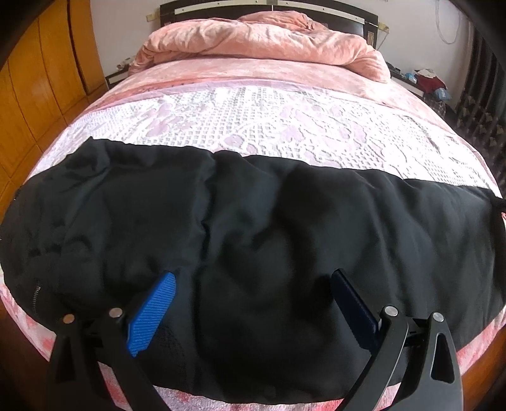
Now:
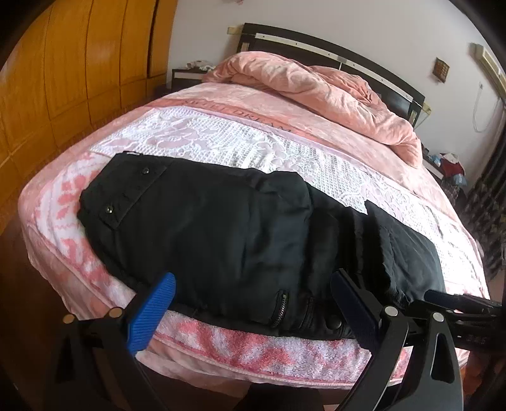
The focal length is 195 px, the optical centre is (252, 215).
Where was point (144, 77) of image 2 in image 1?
[83, 96]
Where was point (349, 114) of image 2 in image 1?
[280, 44]
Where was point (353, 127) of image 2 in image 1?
[289, 57]
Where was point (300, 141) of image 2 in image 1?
[197, 88]
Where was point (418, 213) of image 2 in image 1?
[394, 125]
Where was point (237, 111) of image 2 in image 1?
[138, 90]
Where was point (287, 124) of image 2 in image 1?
[194, 78]
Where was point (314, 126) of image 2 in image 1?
[233, 68]
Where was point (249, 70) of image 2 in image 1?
[163, 46]
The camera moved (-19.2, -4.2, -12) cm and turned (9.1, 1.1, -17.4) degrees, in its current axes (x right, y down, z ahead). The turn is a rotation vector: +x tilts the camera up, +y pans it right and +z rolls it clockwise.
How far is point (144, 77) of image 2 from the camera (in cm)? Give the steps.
Match in image 1: (83, 96)
Lens distortion: too large to triangulate
Depth ~ 139.8 cm
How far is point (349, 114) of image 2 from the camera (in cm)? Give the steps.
Match in image 1: (280, 44)
Lens distortion: too large to triangulate
Depth ~ 79.8 cm
